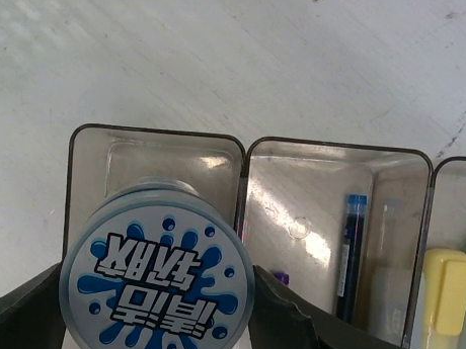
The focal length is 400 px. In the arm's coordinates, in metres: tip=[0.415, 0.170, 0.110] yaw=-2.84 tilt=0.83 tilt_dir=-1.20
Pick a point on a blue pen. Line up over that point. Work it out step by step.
Blue pen: at (357, 201)
Going straight down, the gripper lands at: (159, 274)
Gap right in the picture ≈ 0.100 m
Gap up in the picture ≈ 0.030 m
Picture right, in the arm's axes = (cos(yaw), sin(yaw)) = (cos(-2.84), sin(-2.84)) = (-0.955, -0.297)
Picture up, in the arm's axes = (-sin(yaw), cos(yaw)) = (0.297, -0.955)
Move = gap right × picture right + gap up × picture up = 0.100 × (-0.955, -0.297) + 0.030 × (0.297, -0.955) = (-0.087, -0.058) m
Target = tip + move = (0.415, 0.170) + (-0.087, -0.058) = (0.328, 0.112) m
Distance to move = √((-0.087)² + (-0.058)²) = 0.105 m
Lined up before moving (within 0.02 m)? 0.105 ≥ 0.02, so no
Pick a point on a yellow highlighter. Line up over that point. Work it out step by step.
Yellow highlighter: at (447, 267)
Going straight down, the gripper lands at: (159, 274)
Gap right in the picture ≈ 0.145 m
Gap up in the picture ≈ -0.005 m
Picture right, in the arm's axes = (cos(yaw), sin(yaw)) = (cos(-2.84), sin(-2.84)) = (-0.955, -0.297)
Picture up, in the arm's axes = (-sin(yaw), cos(yaw)) = (0.297, -0.955)
Move = gap right × picture right + gap up × picture up = 0.145 × (-0.955, -0.297) + (-0.005) × (0.297, -0.955) = (-0.140, -0.038) m
Target = tip + move = (0.415, 0.170) + (-0.140, -0.038) = (0.275, 0.132) m
Distance to move = √((-0.140)² + (-0.038)²) = 0.145 m
Lined up before moving (within 0.02 m)? 0.145 ≥ 0.02, so no
